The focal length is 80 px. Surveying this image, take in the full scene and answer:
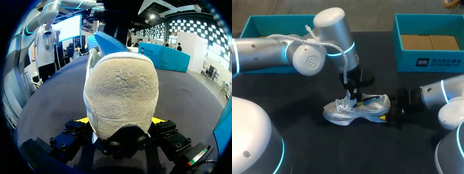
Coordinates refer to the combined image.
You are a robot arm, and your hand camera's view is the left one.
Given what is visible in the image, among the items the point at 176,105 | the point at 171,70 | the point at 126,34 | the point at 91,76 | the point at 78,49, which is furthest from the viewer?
the point at 78,49

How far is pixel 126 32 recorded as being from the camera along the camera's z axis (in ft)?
0.38

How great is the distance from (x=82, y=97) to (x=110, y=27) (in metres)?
0.18

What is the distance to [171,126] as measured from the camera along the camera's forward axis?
6.2 cm

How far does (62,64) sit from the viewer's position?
6.660ft

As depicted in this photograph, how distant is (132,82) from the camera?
5.1 centimetres

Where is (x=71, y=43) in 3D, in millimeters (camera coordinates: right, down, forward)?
(-2909, -2692, 3179)

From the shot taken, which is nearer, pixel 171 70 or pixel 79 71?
pixel 79 71

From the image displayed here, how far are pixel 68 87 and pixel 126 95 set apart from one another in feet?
0.83

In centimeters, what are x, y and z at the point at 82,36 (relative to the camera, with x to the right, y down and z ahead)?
(-248.1, -341.0, 355.9)

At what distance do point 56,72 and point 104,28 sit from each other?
463 mm

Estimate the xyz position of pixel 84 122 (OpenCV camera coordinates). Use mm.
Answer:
(-44, 40, 78)

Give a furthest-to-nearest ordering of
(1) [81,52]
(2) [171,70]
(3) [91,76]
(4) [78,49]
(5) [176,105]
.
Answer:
(1) [81,52]
(4) [78,49]
(2) [171,70]
(5) [176,105]
(3) [91,76]

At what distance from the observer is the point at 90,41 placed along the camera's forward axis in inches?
101.18

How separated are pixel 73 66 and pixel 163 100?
52.5cm

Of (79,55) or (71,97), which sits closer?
(71,97)

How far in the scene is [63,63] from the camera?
2.15m

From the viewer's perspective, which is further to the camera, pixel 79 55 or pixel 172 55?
pixel 79 55

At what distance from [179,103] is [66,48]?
5.11 meters

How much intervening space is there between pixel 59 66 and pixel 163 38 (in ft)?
23.55

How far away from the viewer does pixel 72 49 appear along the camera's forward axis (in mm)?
2219

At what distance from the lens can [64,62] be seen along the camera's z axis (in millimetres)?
2187

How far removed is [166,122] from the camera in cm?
7.3
